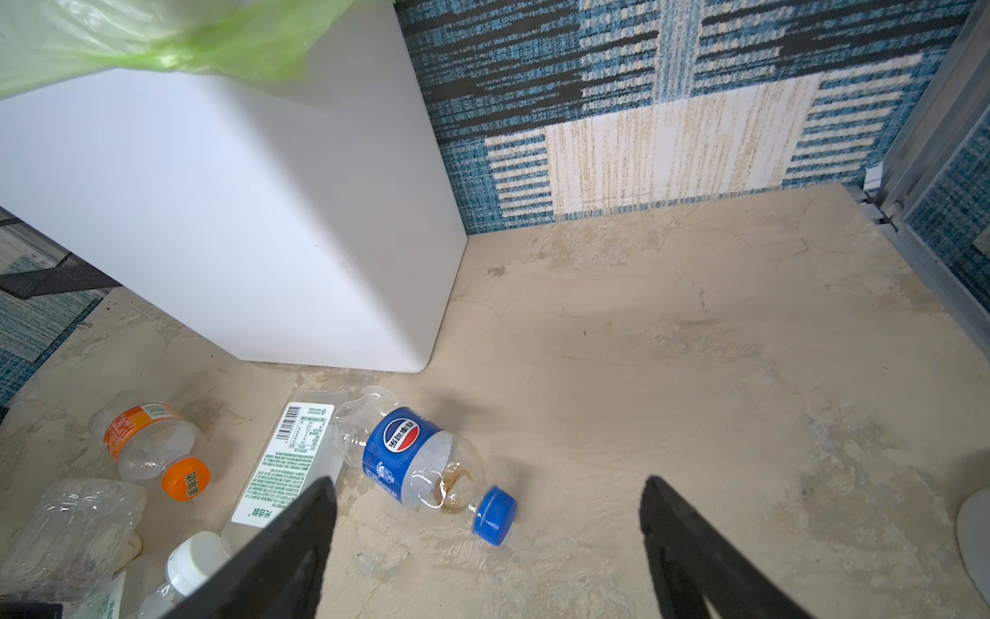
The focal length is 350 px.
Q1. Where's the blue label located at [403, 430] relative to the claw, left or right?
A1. Left.

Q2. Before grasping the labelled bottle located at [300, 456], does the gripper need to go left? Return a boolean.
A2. True

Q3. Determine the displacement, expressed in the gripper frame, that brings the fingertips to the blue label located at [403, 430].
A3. Left: 6.2 cm, then down: 10.9 cm, then forward: 13.3 cm.

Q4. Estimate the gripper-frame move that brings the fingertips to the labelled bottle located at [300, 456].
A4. Left: 15.5 cm, then down: 14.8 cm, then forward: 14.6 cm.

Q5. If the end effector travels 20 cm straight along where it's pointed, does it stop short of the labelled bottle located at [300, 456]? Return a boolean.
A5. False

